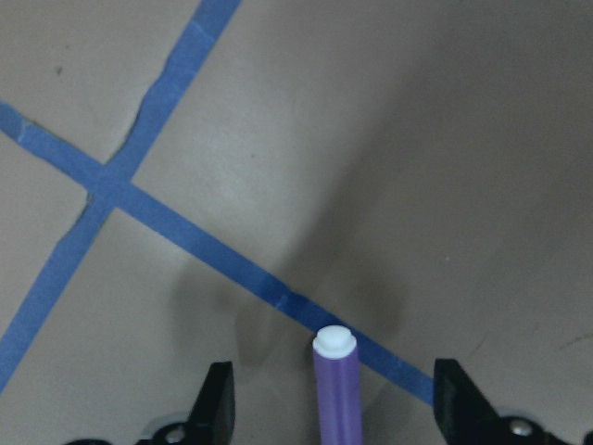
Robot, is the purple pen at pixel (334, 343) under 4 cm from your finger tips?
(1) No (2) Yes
(2) Yes

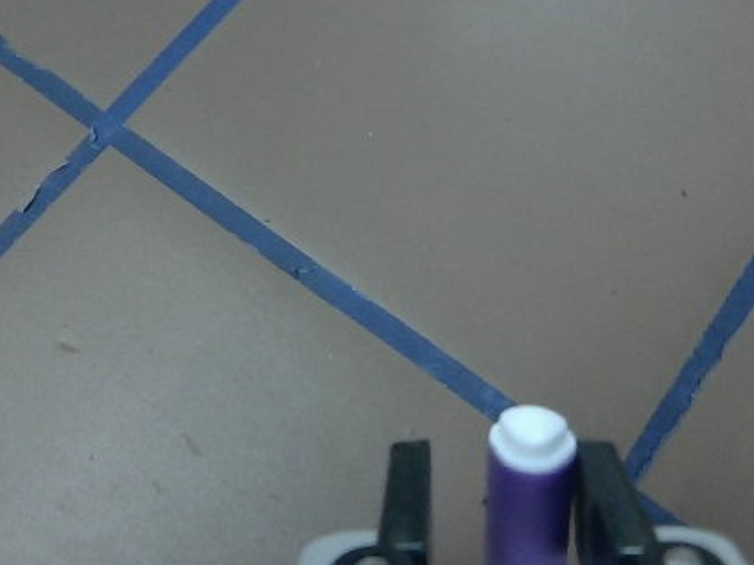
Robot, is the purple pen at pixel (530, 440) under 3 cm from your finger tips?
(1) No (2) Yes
(2) Yes

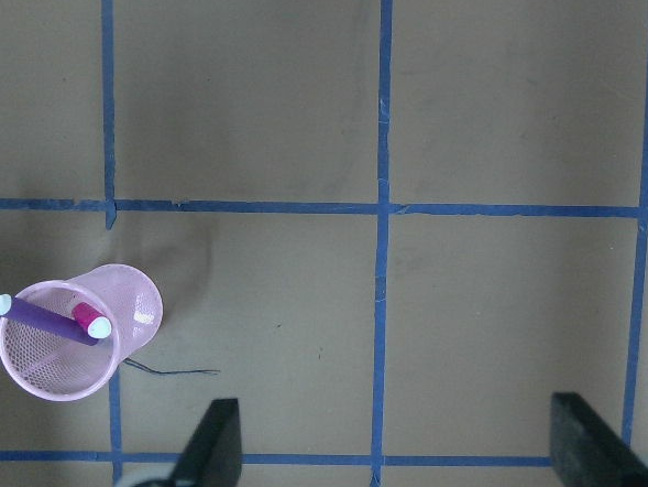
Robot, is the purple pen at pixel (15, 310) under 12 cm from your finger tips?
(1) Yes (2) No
(2) No

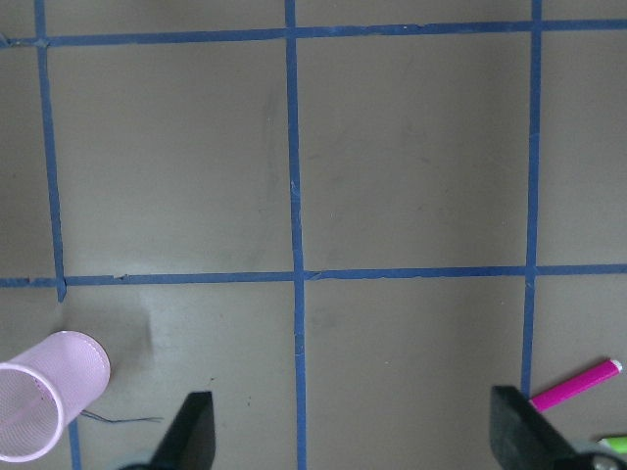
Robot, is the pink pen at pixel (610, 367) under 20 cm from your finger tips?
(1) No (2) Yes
(1) No

